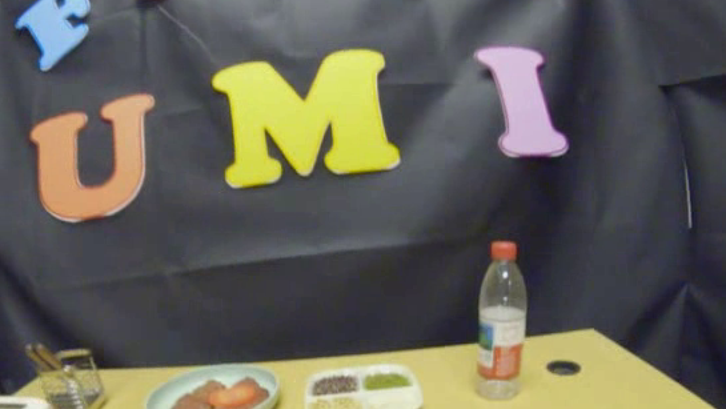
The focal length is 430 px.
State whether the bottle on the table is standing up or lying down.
The bottle is standing upright.

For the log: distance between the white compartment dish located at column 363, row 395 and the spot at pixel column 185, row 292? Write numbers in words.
Forty-nine centimetres

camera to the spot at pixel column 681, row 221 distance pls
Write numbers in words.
Eighty-three centimetres

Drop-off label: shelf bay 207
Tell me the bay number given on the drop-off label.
The drop-off label gives bay 207.

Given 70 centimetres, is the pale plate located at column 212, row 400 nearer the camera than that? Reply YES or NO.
YES

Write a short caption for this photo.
Tabletop food beneath colourful letters

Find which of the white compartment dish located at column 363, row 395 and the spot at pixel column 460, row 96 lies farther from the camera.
The spot at pixel column 460, row 96

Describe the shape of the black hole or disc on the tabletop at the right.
It looks round, appearing as an oval from this angle.

